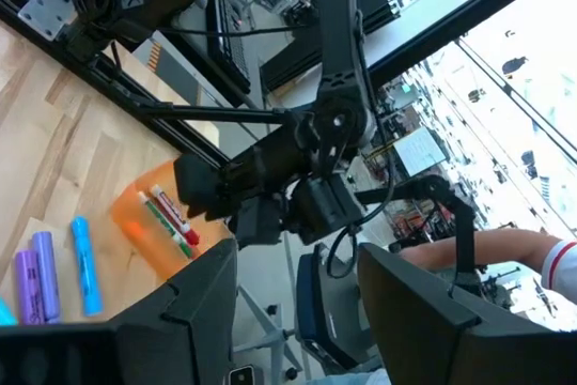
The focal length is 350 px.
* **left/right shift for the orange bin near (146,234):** 7 inches left
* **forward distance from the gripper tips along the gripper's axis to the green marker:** 15 inches
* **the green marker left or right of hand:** Left
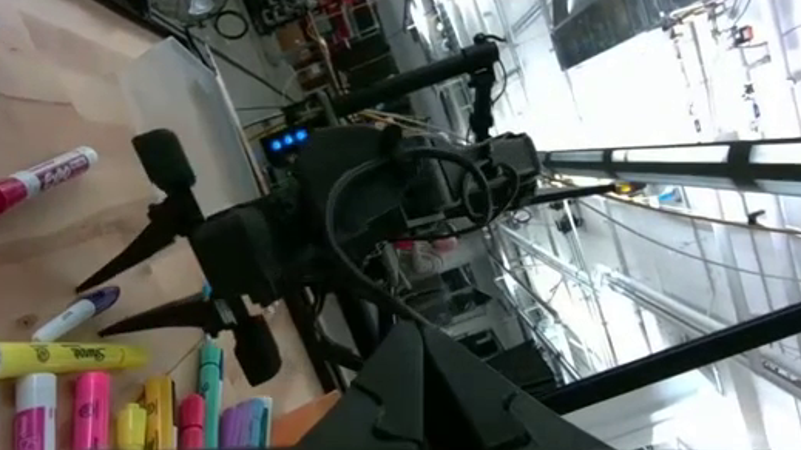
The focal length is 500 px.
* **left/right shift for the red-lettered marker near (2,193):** 9 inches left
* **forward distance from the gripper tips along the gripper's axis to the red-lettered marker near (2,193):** 8 inches
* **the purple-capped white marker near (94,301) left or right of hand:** Left
